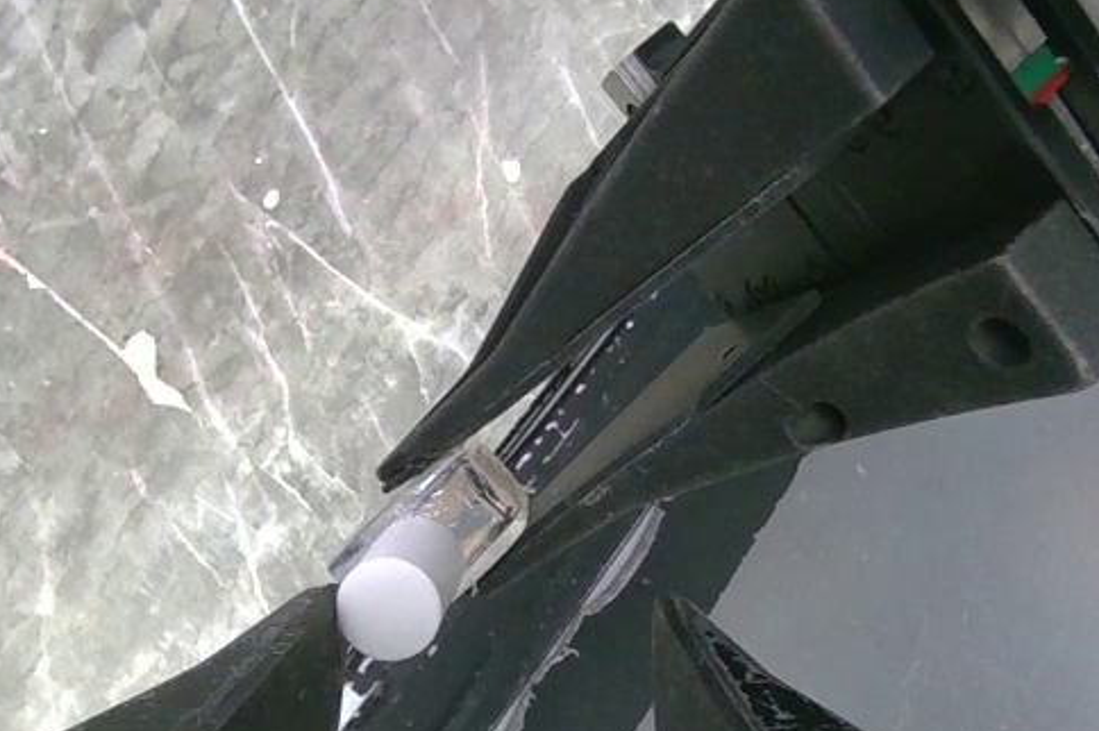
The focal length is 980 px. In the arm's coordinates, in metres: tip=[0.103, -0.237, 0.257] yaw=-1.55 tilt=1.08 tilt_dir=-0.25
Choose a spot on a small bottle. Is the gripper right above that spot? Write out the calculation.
Small bottle: pixel (446, 525)
Where the gripper would land: (233, 615)
Gap right in the picture ~ -0.003 m
Gap up in the picture ~ 0.014 m
Picture right, in the arm's axes = (cos(yaw), sin(yaw)) = (cos(-1.55), sin(-1.55)) = (0.021, -1.000)
Picture up, in the arm's axes = (-sin(yaw), cos(yaw)) = (1.000, 0.021)
Move = gap right * picture right + gap up * picture up = -0.003 * (0.021, -1.000) + 0.014 * (1.000, 0.021) = (0.014, 0.003) m
Goal = tip + move = (0.103, -0.237) + (0.014, 0.003) = (0.117, -0.234) m
Distance to move = sqrt(0.014**2 + 0.003**2) = 0.014 m
Lined up (within 0.02 m)? 0.014 < 0.02, so yes
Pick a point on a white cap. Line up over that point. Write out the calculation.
White cap: pixel (405, 580)
Where the gripper would land: (233, 615)
Gap right in the picture ~ -0.016 m (measured in the arm's xy plane; from this camera angle, the point appears right of the landing spot)
Gap up in the picture ~ 0.003 m
Picture right, in the arm's axes = (cos(yaw), sin(yaw)) = (cos(-1.55), sin(-1.55)) = (0.021, -1.000)
Picture up, in the arm's axes = (-sin(yaw), cos(yaw)) = (1.000, 0.021)
Move = gap right * picture right + gap up * picture up = -0.016 * (0.021, -1.000) + 0.003 * (1.000, 0.021) = (0.003, 0.016) m
Goal = tip + move = (0.103, -0.237) + (0.003, 0.016) = (0.106, -0.221) m
Distance to move = sqrt(0.003**2 + 0.016**2) = 0.016 m
Lined up before the move (within 0.02 m)? 0.016 < 0.02, so yes
